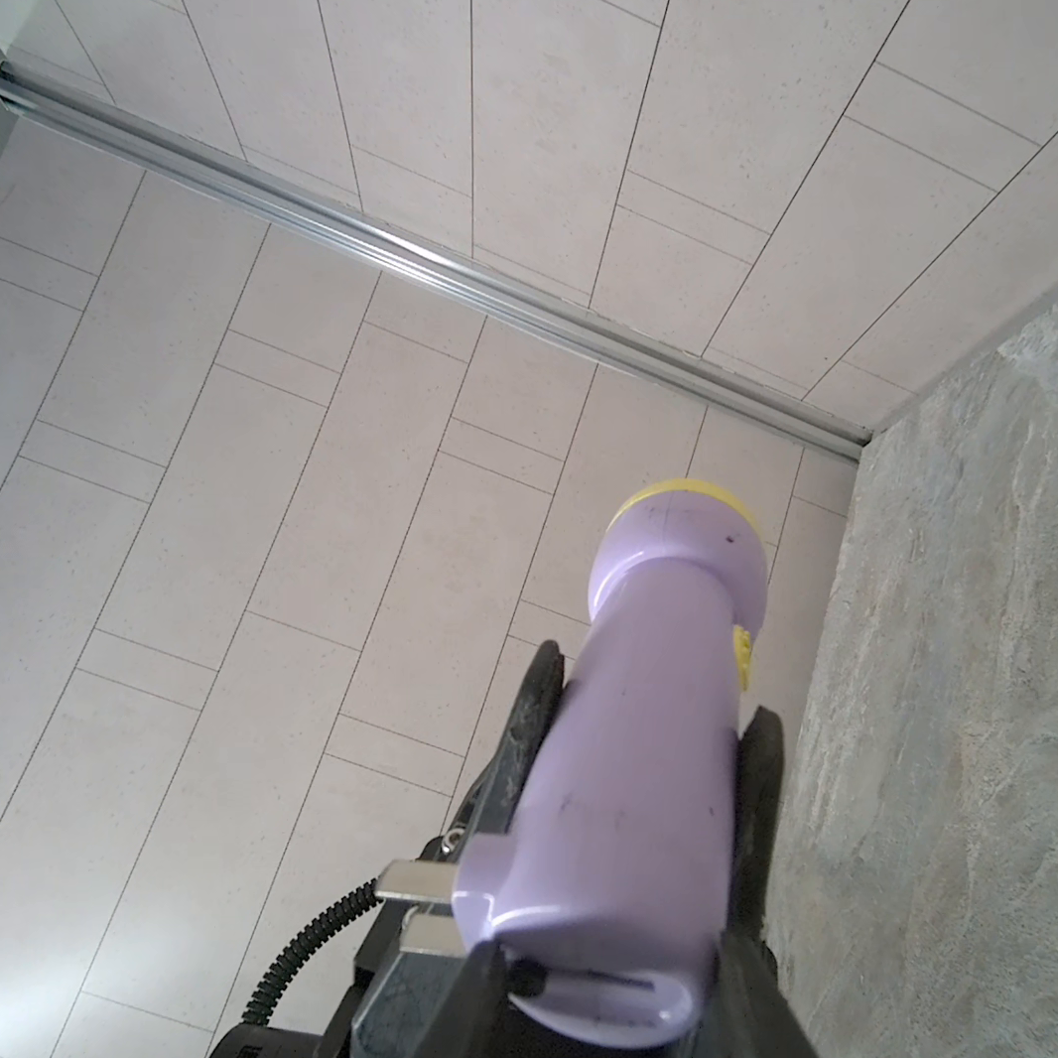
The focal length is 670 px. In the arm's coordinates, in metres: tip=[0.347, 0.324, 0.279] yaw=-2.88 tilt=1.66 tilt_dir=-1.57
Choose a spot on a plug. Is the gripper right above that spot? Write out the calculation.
Plug: pixel (482, 883)
Spot straight below the gripper: (635, 977)
Gap right in the picture ≈ -0.002 m
Gap up in the picture ≈ 0.012 m
Picture right, in the arm's axes = (cos(yaw), sin(yaw)) = (cos(-2.88), sin(-2.88)) = (-0.966, -0.259)
Picture up, in the arm's axes = (-sin(yaw), cos(yaw)) = (0.259, -0.966)
Move = gap right × picture right + gap up × picture up = -0.002 × (-0.966, -0.259) + 0.012 × (0.259, -0.966) = (0.005, -0.011) m
New position = tip + move = (0.347, 0.324) + (0.005, -0.011) = (0.352, 0.313) m
Length of the move = √(0.005² + (-0.011)²) = 0.012 m
Lined up (within 0.02 m)? 0.012 < 0.02, so yes
